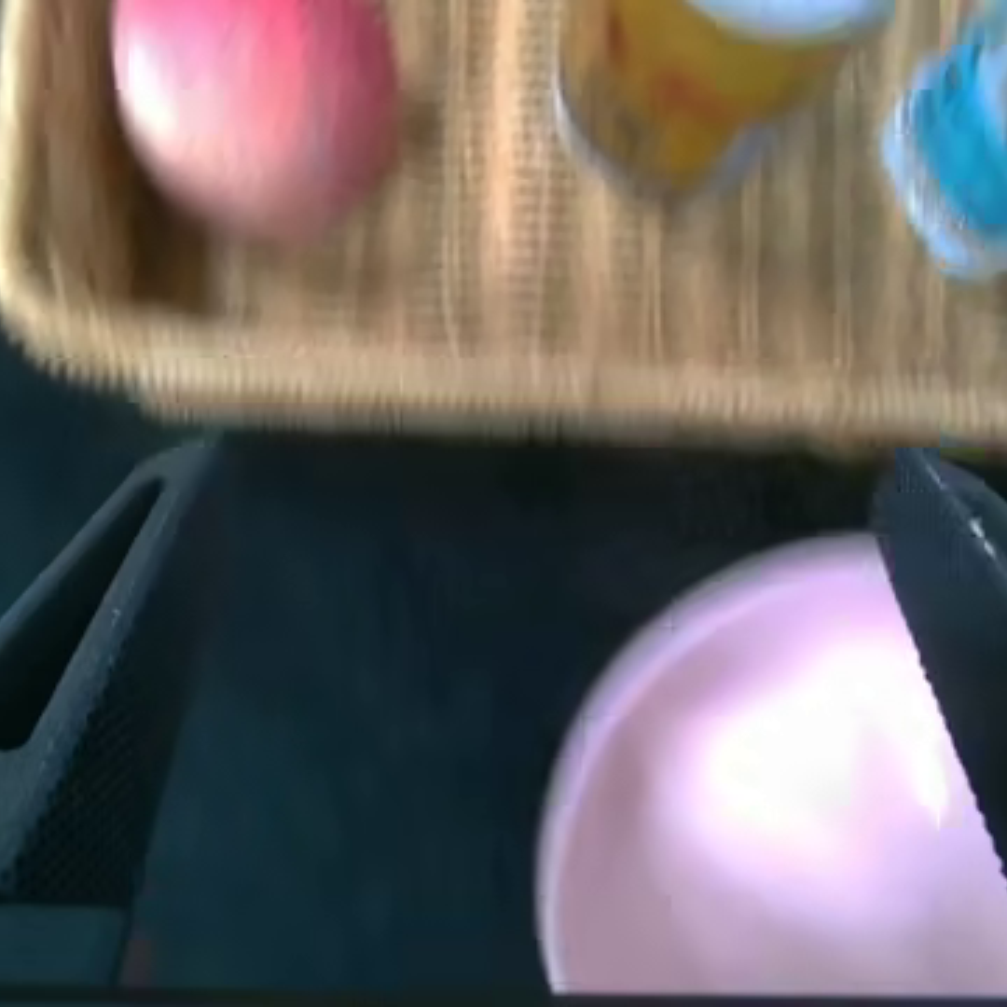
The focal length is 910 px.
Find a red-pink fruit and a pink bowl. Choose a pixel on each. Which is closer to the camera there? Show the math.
Red-pink fruit: pixel (258, 79), depth ≈ 20.3 cm
Pink bowl: pixel (767, 862), depth ≈ 26.2 cm
Depths: 20.3 < 26.2
Answer: red-pink fruit
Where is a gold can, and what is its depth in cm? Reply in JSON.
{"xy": [689, 74], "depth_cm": 19.1}
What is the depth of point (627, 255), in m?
0.26
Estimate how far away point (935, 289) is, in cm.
26.5
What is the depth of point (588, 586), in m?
0.26
